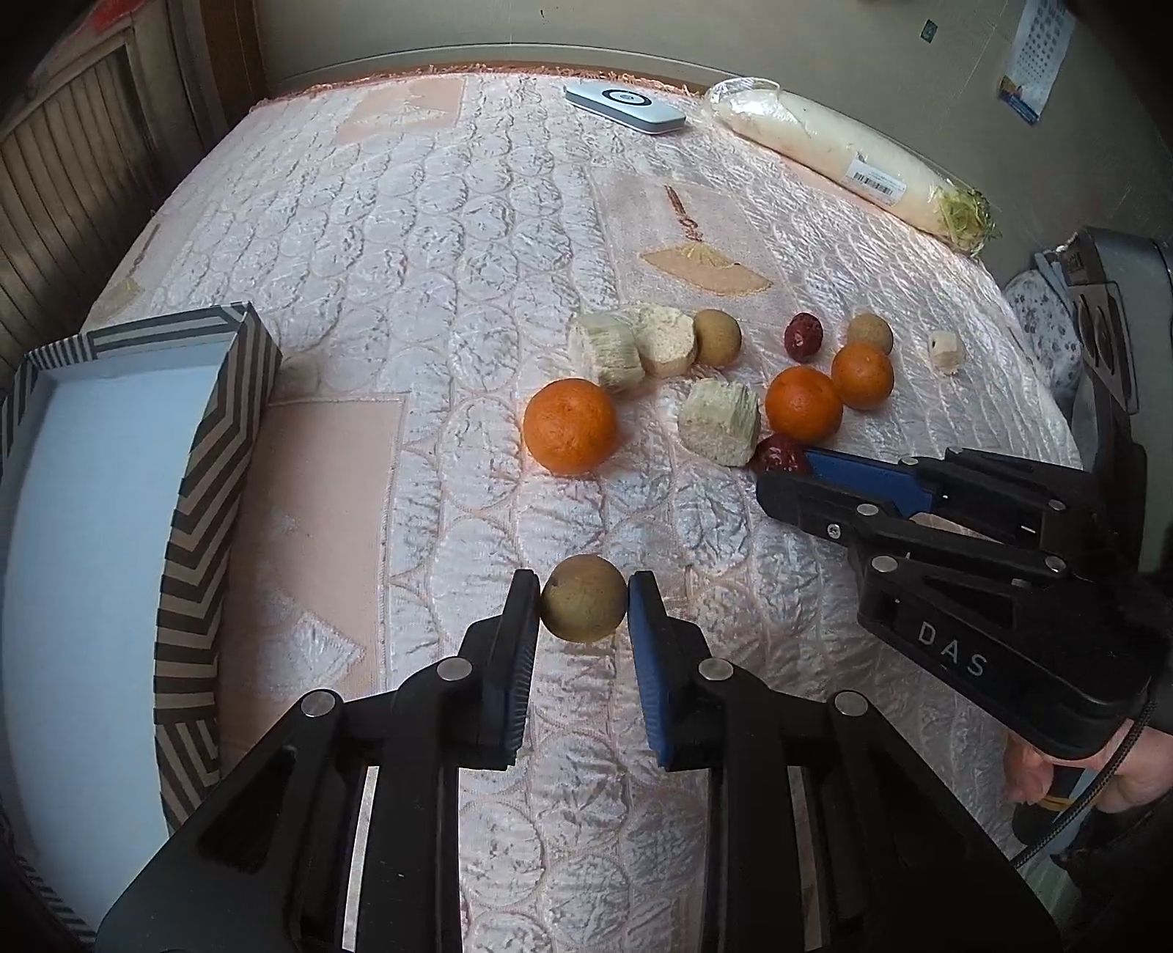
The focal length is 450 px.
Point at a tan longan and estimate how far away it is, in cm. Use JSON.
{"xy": [583, 598], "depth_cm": 11.2}
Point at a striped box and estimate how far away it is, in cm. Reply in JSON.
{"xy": [213, 470], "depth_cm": 11.4}
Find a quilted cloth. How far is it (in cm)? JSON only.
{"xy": [455, 294], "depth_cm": 18.3}
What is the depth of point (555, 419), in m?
0.140
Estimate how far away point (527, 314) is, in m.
0.184
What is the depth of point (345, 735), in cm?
6.3
